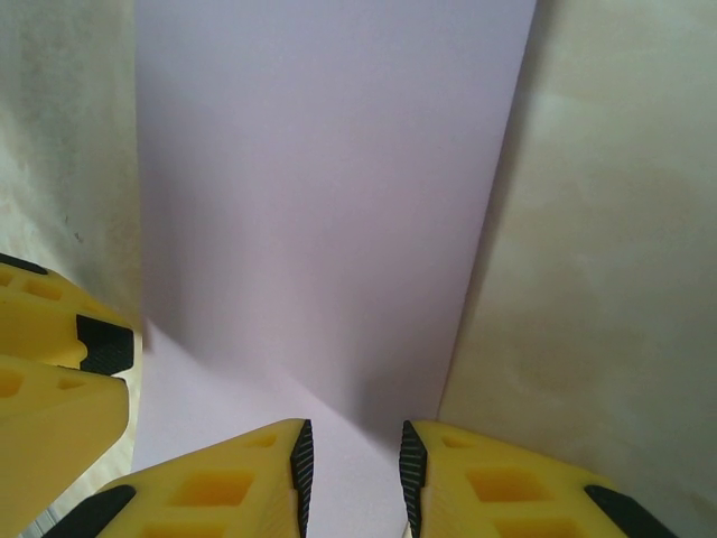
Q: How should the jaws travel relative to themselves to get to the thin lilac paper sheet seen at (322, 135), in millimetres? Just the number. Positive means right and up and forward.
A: (-8, 59, 25)
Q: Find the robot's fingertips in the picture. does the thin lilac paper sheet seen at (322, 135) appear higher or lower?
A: higher
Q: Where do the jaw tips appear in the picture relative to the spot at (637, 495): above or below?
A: above
